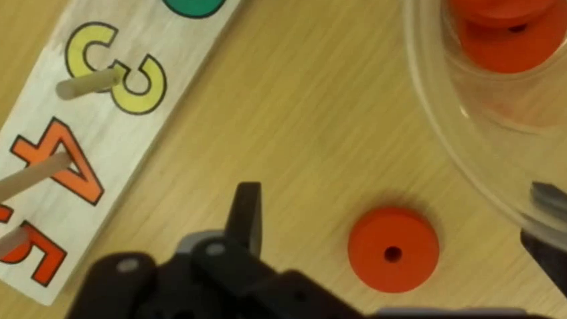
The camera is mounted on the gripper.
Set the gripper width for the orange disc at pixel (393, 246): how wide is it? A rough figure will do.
37 mm

